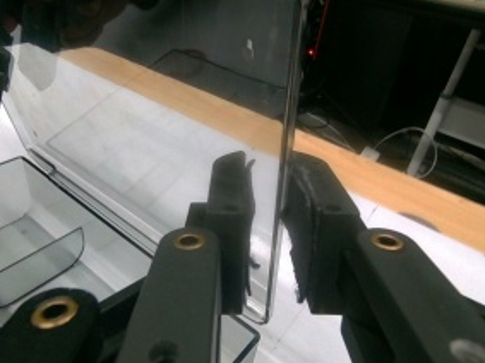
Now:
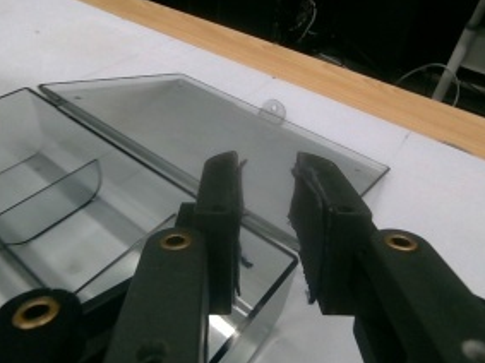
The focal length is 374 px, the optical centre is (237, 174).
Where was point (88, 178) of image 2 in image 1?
[72, 244]
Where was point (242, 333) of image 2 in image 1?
out of view
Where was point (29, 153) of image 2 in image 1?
[17, 216]
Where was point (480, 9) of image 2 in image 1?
[453, 81]
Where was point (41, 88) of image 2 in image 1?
[36, 157]
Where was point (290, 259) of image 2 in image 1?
[253, 335]
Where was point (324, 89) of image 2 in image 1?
hidden
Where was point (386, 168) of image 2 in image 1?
hidden
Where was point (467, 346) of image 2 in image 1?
on the gripper
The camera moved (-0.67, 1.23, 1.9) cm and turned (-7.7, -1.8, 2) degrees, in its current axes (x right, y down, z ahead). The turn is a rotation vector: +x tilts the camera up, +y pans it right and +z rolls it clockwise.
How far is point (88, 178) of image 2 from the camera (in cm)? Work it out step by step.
Match in image 1: (72, 244)
Lens distortion: small
With the camera's turn undone = (72, 244) rotated by (7.7, 1.8, -2) degrees = (90, 198)
Shift in y = 198 - 178 = 20 px
Pixels from centre = 198 - 174 = 24 px
Depth = (focal length * move down - pixels from centre * move ahead) / shift = (374 * 1.23 - 24 * 1.9) / 20 = (460.02 - 45.6) / 20 = 414.42 / 20 = 20.7 cm
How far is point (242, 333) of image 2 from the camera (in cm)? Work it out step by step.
Match in image 1: out of view, so can't triangulate
Depth by eye: about 11.1 cm
